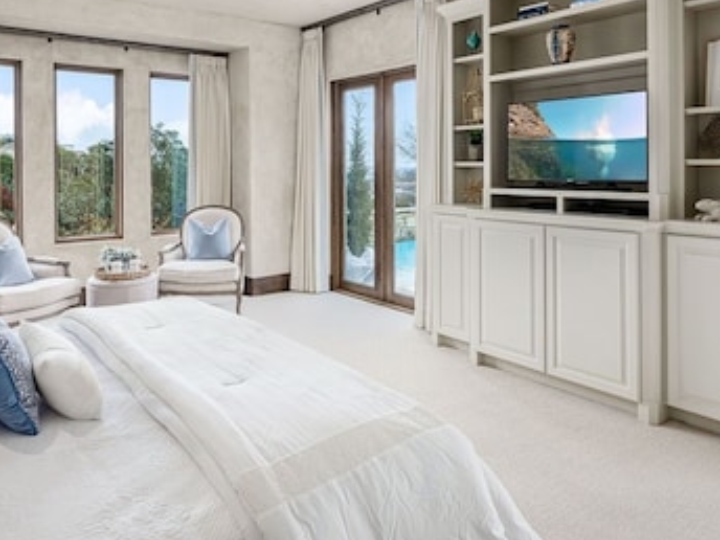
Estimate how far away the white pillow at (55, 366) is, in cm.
170.4
